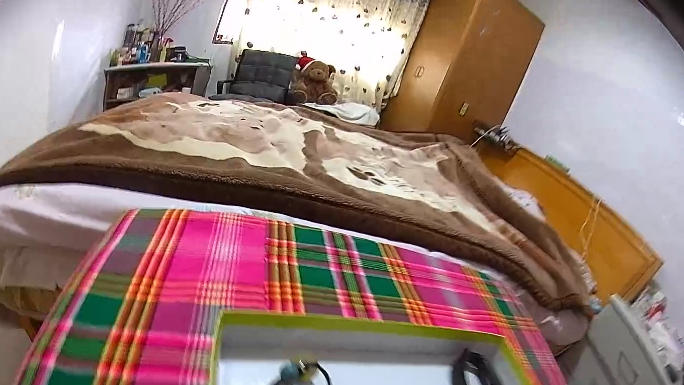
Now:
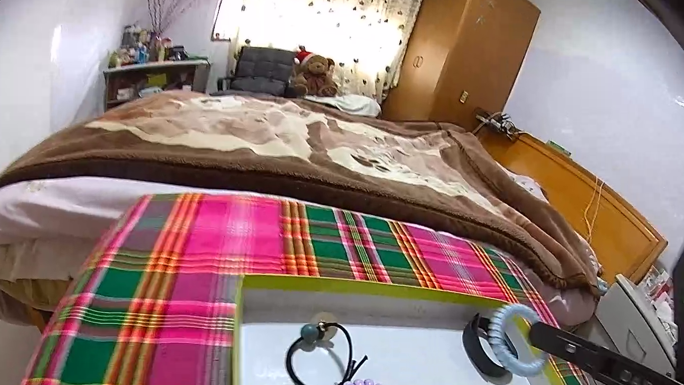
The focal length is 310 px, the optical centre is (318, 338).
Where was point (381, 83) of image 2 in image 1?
[382, 92]
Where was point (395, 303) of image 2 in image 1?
[380, 339]
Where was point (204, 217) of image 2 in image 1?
[189, 237]
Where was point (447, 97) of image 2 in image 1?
[447, 109]
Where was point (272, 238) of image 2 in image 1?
[257, 263]
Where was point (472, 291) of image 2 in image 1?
[464, 322]
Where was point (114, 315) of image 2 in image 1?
[93, 346]
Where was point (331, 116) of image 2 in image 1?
[329, 124]
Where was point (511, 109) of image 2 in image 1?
[510, 123]
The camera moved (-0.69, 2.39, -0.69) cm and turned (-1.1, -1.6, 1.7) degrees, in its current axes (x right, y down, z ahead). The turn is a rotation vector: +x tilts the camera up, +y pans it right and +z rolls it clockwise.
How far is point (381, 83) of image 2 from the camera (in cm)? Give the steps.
Same point in image 1: (382, 92)
Lens distortion: too large to triangulate
Depth ≈ 183.7 cm
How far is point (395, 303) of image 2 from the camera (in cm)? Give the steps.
Same point in image 1: (380, 339)
Lens distortion: small
Without the rotation = (380, 339) rotated by (1.1, 1.6, -1.7) degrees = (389, 331)
Shift in y = 331 - 303 = 28 px
Pixels from centre = 331 - 338 = -7 px
Depth = (focal length · move down - pixels from centre · move ahead) / shift = (310 · 2.39 - (-7) · (-0.69)) / 28 = (740.9 - 4.83) / 28 = 736.07 / 28 = 26.3 cm
